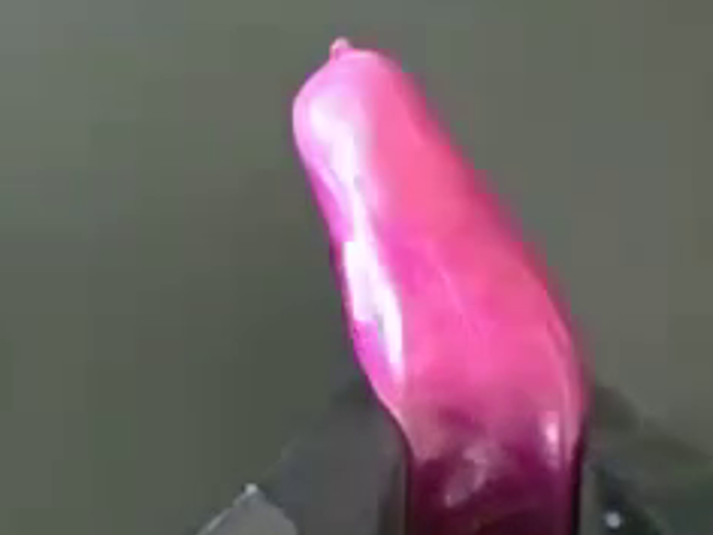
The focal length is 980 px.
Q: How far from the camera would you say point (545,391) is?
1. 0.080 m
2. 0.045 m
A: 1. 0.080 m
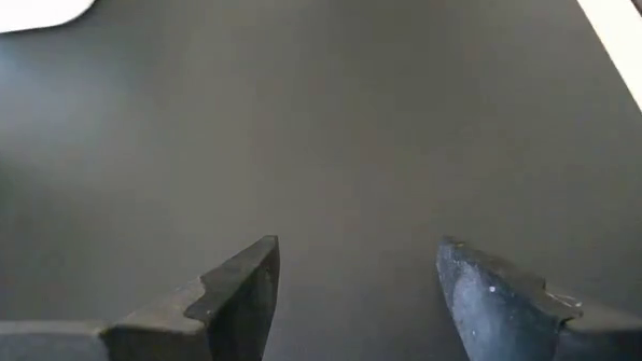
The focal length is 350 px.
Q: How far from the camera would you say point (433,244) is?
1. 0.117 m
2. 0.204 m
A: 1. 0.117 m
